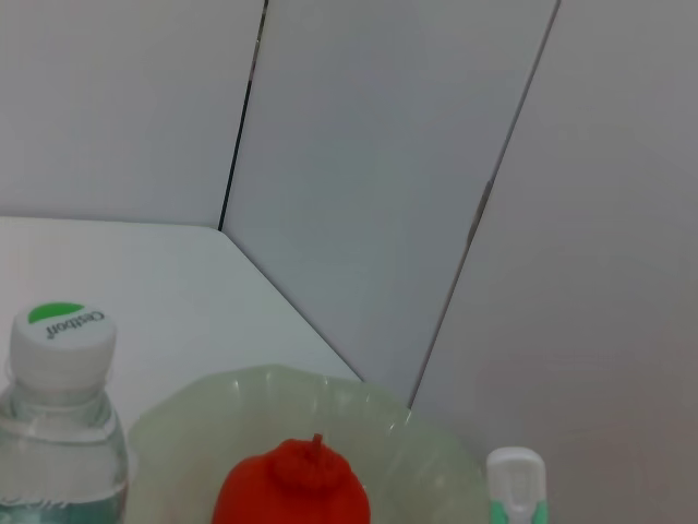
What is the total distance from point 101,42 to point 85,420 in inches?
21.56

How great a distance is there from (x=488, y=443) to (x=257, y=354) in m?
0.218

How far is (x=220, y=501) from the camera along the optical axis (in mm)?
364

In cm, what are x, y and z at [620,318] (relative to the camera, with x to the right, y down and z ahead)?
(15.2, 3.2, 38.5)

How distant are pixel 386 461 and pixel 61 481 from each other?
0.839ft

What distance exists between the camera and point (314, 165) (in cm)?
65.8

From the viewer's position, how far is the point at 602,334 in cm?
39.4

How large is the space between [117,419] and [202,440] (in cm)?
16.5

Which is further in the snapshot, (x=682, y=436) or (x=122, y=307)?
(x=122, y=307)

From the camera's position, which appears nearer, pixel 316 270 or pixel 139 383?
pixel 139 383

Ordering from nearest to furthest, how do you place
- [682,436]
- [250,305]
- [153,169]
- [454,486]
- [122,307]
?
[682,436]
[454,486]
[122,307]
[250,305]
[153,169]

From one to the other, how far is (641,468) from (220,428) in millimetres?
249

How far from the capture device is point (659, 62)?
14.43 inches

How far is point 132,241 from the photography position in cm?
72.4

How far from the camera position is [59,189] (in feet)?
2.351

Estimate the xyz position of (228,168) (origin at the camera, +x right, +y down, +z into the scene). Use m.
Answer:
(-0.156, -0.116, 0.805)

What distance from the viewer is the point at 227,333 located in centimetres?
59.9

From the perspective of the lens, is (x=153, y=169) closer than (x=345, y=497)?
No

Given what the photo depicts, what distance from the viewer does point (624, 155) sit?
15.08 inches

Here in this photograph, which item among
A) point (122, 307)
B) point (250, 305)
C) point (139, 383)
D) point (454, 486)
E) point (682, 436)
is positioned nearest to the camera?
point (682, 436)

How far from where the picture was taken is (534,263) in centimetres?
43.4

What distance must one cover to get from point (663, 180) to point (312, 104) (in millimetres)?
382

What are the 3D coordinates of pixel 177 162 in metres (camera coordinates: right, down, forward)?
(-0.208, -0.118, 0.768)
